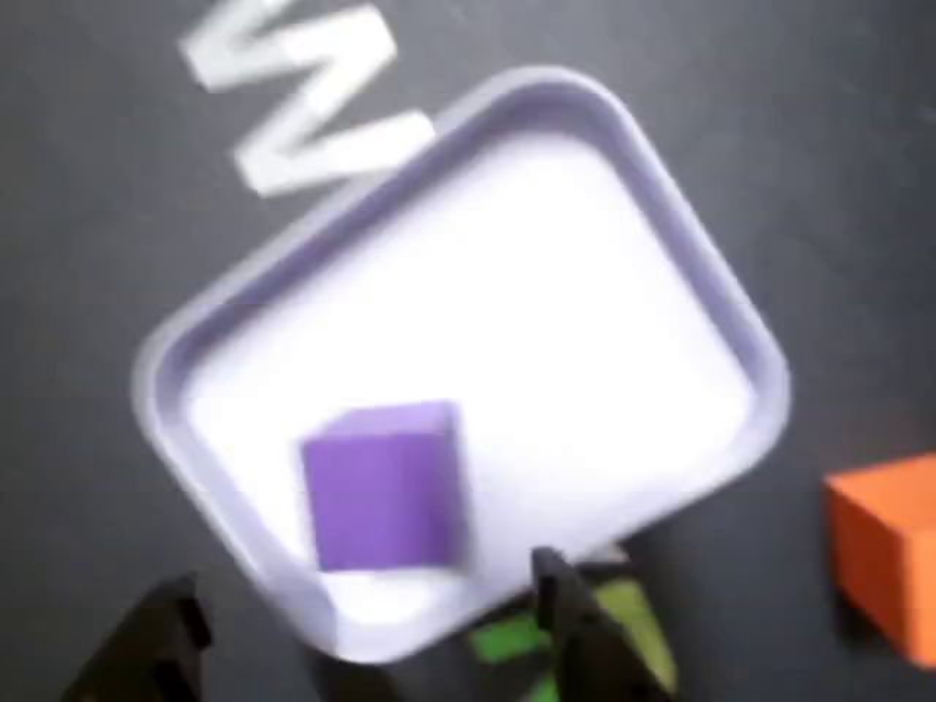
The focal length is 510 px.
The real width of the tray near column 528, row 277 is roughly 12 cm.
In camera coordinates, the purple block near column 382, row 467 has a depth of 9 cm.
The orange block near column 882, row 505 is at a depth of 10 cm.
